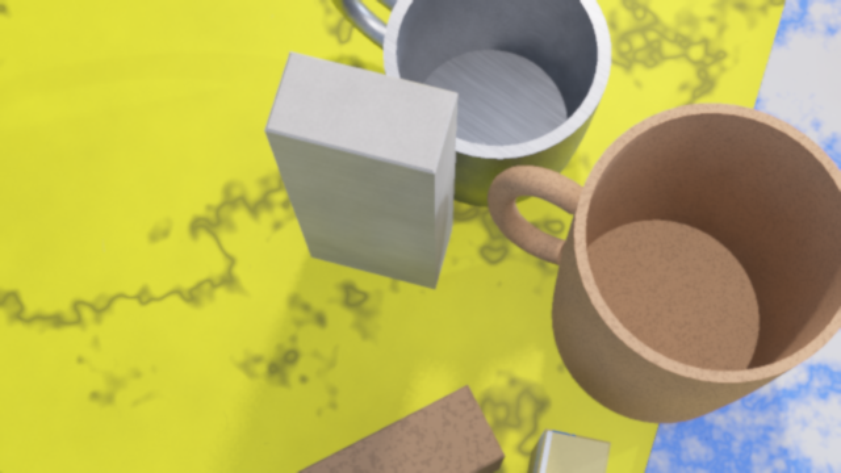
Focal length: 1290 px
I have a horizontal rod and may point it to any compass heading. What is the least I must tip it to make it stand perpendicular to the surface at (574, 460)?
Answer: About 90°
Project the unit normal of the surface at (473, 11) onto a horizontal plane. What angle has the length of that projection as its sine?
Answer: About 86°
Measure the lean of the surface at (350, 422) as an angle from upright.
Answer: About 90°
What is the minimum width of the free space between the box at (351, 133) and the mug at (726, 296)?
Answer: About 1.3 centimetres
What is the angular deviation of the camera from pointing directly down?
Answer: About 16°
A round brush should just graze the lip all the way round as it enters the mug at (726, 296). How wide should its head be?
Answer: About 8.2 centimetres
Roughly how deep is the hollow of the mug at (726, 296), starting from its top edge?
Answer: About 11.1 centimetres
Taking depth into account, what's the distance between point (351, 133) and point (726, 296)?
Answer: About 19.7 centimetres
